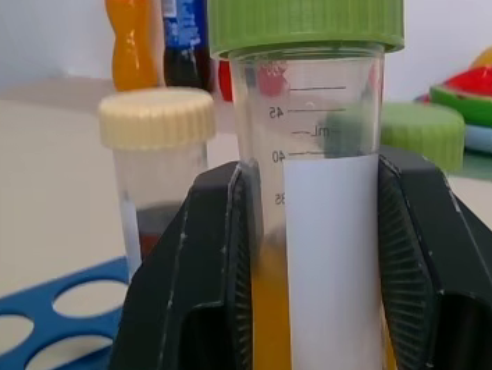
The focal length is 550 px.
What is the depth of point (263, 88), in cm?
9.3
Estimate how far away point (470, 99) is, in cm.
45.6
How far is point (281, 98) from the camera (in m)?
0.091
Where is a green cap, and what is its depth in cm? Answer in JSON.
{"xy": [306, 3], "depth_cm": 8.4}
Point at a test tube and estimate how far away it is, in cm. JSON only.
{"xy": [306, 34], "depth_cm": 8.4}
